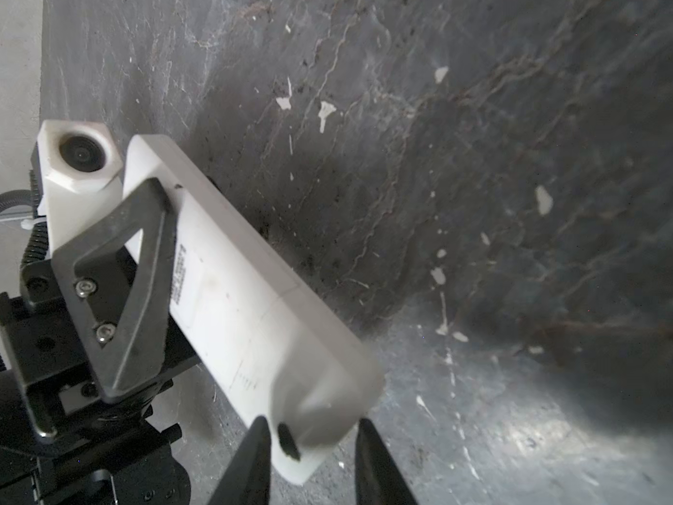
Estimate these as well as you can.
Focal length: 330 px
Could you estimate how far the white remote control @ 250,307 is from the camera?
[A] 9.5 centimetres
[B] 19.1 centimetres
A
Estimate the true distance between the white remote control @ 250,307 and the surface at 261,52.
[A] 24.0 centimetres
[B] 5.3 centimetres
[C] 11.3 centimetres
C
Which would the camera see as farther away: the surface at 424,99 or the surface at 289,497?
[A] the surface at 424,99
[B] the surface at 289,497
B
depth of the surface at 500,228
[A] 9.9 centimetres
[B] 5.8 centimetres
[C] 3.3 centimetres
A
From the camera's viewpoint, is the surface at 553,40 closer in than the surface at 147,241?
[A] No
[B] Yes
B
Depth-wise, the surface at 139,120 or the surface at 261,52: which comes first?
[A] the surface at 139,120
[B] the surface at 261,52
B
